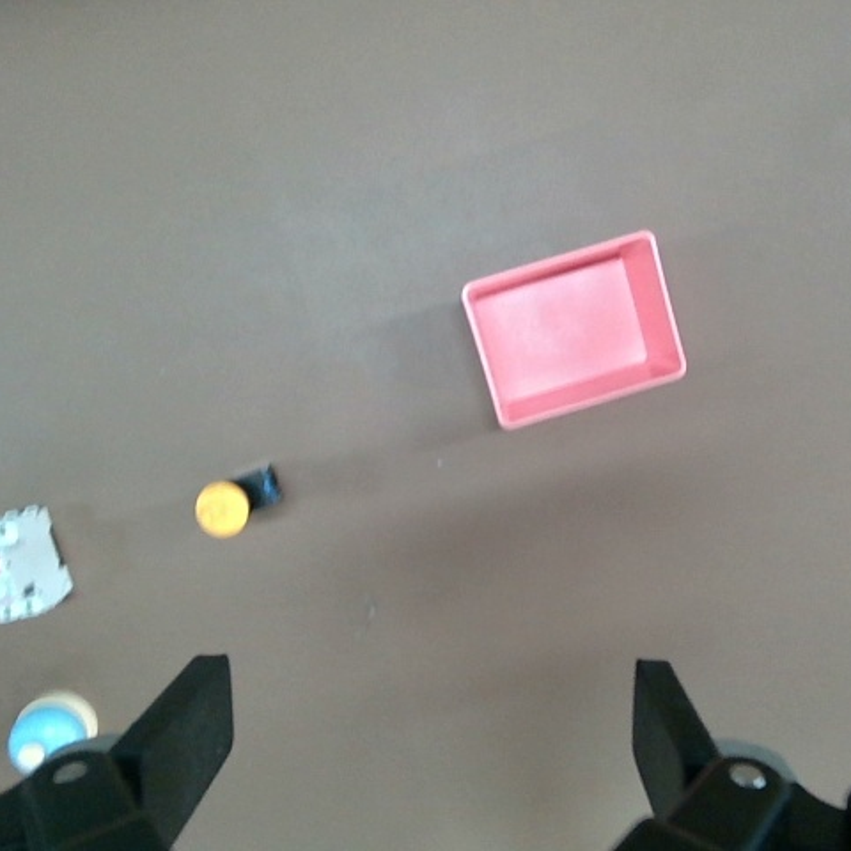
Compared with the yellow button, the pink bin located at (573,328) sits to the right in the photo.
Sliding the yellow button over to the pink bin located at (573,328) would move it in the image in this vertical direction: up.
